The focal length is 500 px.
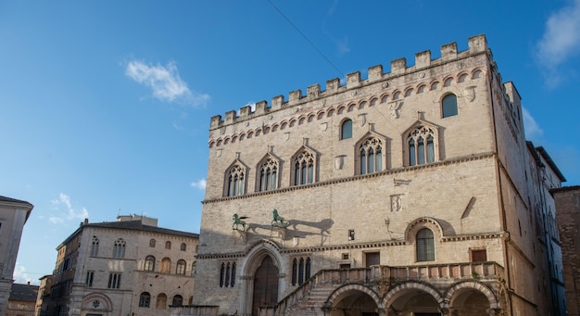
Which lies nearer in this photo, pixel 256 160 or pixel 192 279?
pixel 256 160

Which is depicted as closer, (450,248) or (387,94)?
(450,248)

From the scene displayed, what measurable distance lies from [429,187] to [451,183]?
108cm

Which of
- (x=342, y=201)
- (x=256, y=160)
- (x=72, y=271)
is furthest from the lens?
(x=72, y=271)

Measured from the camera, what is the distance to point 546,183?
37938 millimetres

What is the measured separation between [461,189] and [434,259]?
3.41 m

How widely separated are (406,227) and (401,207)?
1.08 meters

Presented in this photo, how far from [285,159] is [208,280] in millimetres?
8733

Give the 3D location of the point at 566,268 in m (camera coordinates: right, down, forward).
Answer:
(14.92, 5.95, 26.75)

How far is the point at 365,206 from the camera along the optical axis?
2536 centimetres

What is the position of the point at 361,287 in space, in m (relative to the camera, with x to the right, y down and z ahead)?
(3.03, 5.47, 20.91)

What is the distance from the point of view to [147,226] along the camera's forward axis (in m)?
48.2

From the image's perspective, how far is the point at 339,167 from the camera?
89.1 feet

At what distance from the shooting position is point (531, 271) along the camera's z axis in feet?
87.4

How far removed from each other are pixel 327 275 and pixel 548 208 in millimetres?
23454

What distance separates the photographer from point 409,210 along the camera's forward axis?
2381 cm

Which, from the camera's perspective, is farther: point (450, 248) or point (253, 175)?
point (253, 175)

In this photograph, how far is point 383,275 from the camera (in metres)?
20.4

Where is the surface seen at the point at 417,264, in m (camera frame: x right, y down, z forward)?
(5.76, 4.82, 22.42)

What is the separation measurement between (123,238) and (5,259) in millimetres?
10826

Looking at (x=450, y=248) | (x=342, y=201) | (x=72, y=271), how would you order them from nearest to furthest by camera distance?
(x=450, y=248) → (x=342, y=201) → (x=72, y=271)

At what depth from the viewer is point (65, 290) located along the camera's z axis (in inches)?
1875

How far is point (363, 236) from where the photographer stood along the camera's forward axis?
24.9 metres
